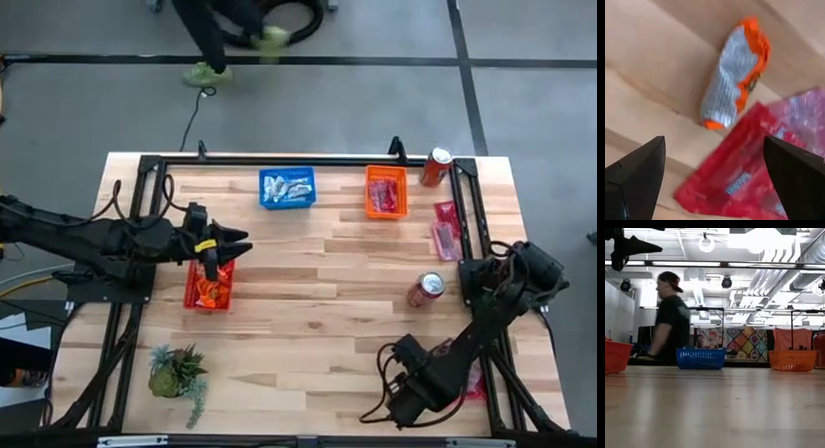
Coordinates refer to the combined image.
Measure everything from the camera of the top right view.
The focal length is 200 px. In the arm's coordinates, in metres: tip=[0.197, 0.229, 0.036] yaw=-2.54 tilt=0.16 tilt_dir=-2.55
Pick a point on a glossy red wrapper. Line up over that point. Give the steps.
Glossy red wrapper: at (747, 170)
Going straight down, the gripper lands at: (706, 119)
Offset right in the image ≈ 0.036 m
Offset up in the image ≈ -0.050 m
Image right, in the arm's axes = (cos(yaw), sin(yaw)) = (cos(-2.54), sin(-2.54)) = (-0.824, -0.566)
Image up, in the arm's axes = (-sin(yaw), cos(yaw)) = (0.566, -0.824)
Move = offset right × image right + offset up × image up = 0.036 × (-0.824, -0.566) + (-0.050) × (0.566, -0.824) = (-0.058, 0.021) m
Target = tip + move = (0.197, 0.229) + (-0.058, 0.021) = (0.139, 0.250) m
Distance to move = √((-0.058)² + 0.021²) = 0.062 m
Lined up already (within 0.02 m)? 0.062 ≥ 0.02, so no
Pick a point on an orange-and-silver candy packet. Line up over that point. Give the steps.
Orange-and-silver candy packet: at (734, 72)
Going straight down, the gripper lands at: (706, 119)
Offset right in the image ≈ 0.018 m
Offset up in the image ≈ 0.034 m
Image right, in the arm's axes = (cos(yaw), sin(yaw)) = (cos(-2.54), sin(-2.54)) = (-0.824, -0.566)
Image up, in the arm's axes = (-sin(yaw), cos(yaw)) = (0.566, -0.824)
Move = offset right × image right + offset up × image up = 0.018 × (-0.824, -0.566) + 0.034 × (0.566, -0.824) = (0.004, -0.038) m
Target = tip + move = (0.197, 0.229) + (0.004, -0.038) = (0.201, 0.191) m
Distance to move = √(0.004² + (-0.038)²) = 0.038 m
Lined up already (within 0.02 m)? 0.038 ≥ 0.02, so no
